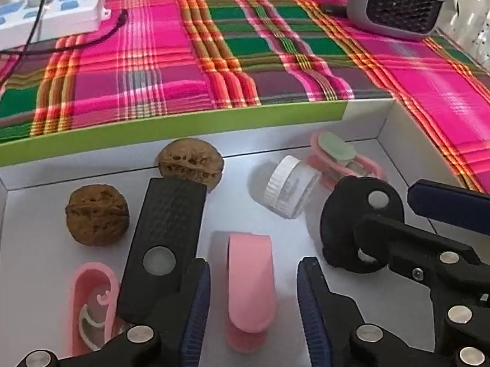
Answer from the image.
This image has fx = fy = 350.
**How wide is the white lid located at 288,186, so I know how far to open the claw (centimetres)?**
2.2 centimetres

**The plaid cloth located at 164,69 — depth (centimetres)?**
24.7 centimetres

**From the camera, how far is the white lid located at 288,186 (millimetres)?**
159 millimetres

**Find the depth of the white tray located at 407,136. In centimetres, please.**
19.2 centimetres

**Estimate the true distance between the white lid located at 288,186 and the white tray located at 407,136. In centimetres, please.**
8.9 centimetres

